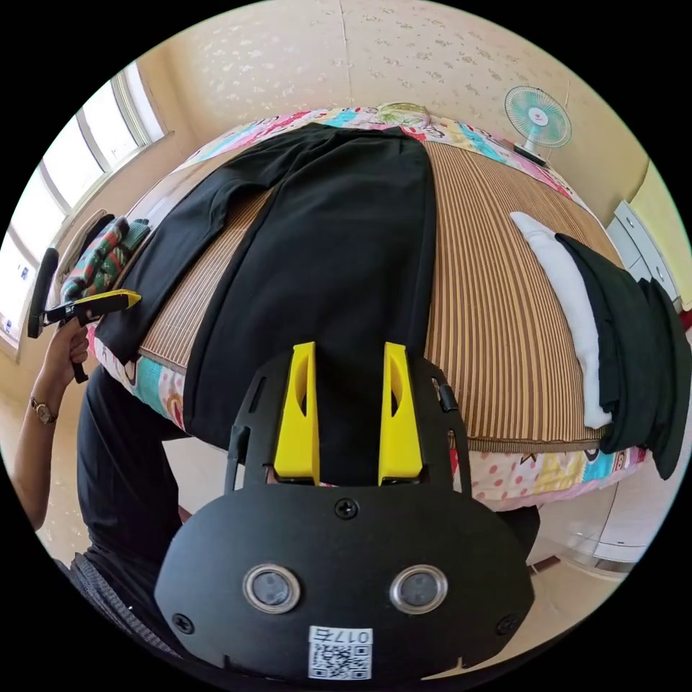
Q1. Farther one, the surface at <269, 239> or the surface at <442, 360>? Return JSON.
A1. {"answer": "surface at <269, 239>"}

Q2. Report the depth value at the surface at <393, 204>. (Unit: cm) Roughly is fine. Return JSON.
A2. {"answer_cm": 25}

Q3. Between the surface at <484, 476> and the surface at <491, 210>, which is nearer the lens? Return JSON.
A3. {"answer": "surface at <484, 476>"}

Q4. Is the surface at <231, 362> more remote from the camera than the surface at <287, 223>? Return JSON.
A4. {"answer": false}

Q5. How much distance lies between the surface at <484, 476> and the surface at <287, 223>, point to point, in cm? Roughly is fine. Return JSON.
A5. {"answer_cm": 38}

